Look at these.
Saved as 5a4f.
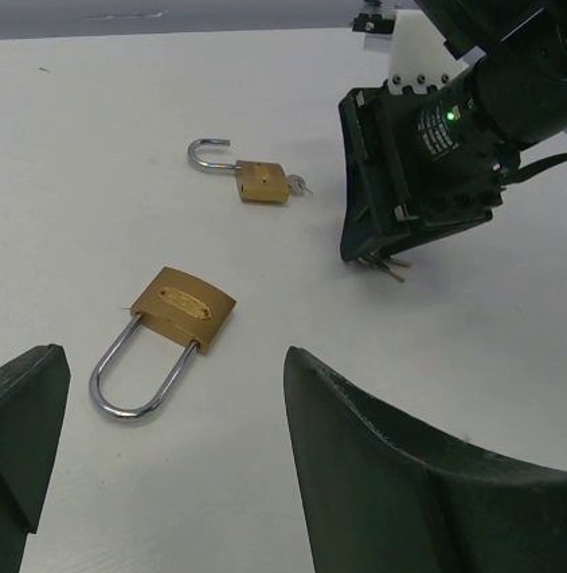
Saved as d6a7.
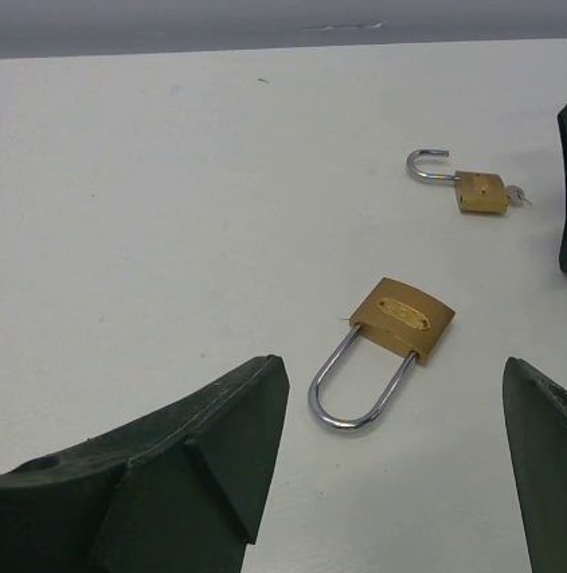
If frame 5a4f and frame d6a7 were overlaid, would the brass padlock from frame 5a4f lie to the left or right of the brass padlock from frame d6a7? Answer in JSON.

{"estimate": "left"}

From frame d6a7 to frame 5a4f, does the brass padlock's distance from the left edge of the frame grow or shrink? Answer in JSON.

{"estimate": "shrink"}

